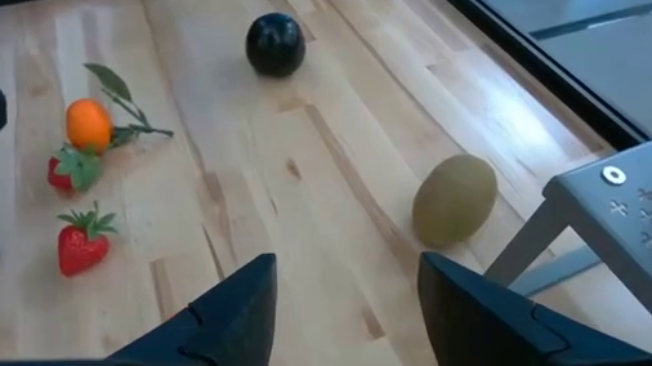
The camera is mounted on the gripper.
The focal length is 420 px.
Operator: right or left: where does the brown kiwi at pixel (455,197) have to go to get to the dark round plum at pixel (275,40)?
A) left B) right
Robot: A
Operator: which way does the dark round plum at pixel (275,40) need to move to get to the strawberry at pixel (83,242)? left or right?
A) left B) right
Robot: A
Operator: The strawberry at pixel (83,242) doesn't move. Which direction in the frame, up or down, does the dark round plum at pixel (275,40) have to travel to reach it?
A) up B) down
Robot: B
Operator: Quick check: is the dark round plum at pixel (275,40) less than 110 mm wide?
A) No B) Yes
Robot: B
Operator: Would the brown kiwi at pixel (455,197) be narrow enough for fingers opened to 100 mm?
A) No B) Yes
Robot: B
Operator: Toward the brown kiwi at pixel (455,197) in the image: is the dark round plum at pixel (275,40) moved up or down?
A) down B) up
Robot: A
